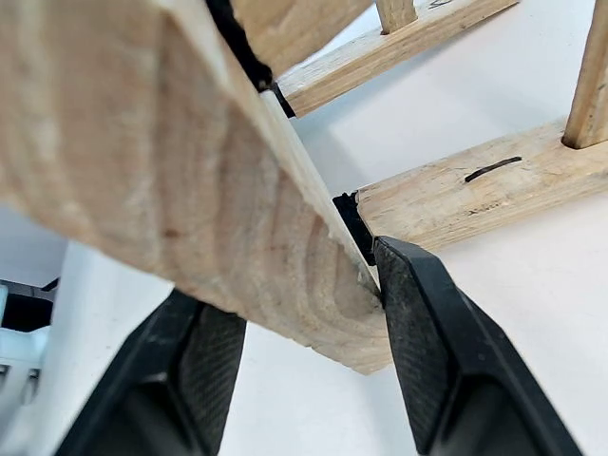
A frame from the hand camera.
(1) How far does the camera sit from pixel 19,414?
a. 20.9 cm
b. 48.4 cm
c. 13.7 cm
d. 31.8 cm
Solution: a. 20.9 cm
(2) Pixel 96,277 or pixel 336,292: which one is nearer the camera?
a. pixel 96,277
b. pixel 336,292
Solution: b. pixel 336,292
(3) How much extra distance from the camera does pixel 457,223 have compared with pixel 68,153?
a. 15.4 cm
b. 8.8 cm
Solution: b. 8.8 cm
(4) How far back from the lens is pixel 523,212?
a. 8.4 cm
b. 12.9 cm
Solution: b. 12.9 cm
